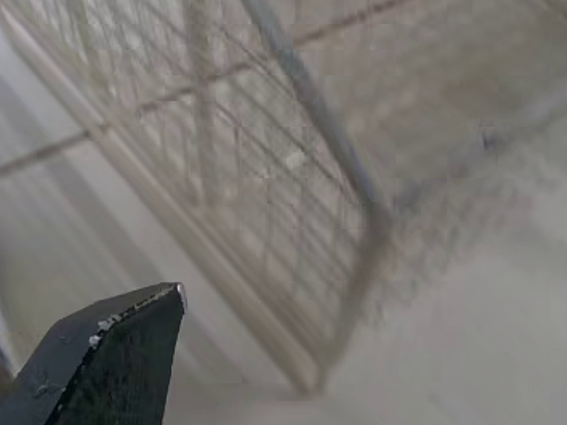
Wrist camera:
### Compute the depth of point (109, 225) in camera coordinates.
22.9 centimetres

### Please determine how far apart point (385, 385) and point (40, 165) are.
14.7 centimetres

### Which sits in front relative to the camera, point (111, 419) or point (431, 371)?
point (111, 419)

### From the camera's point of view, is point (40, 165) or point (385, 385) farther away?
point (40, 165)

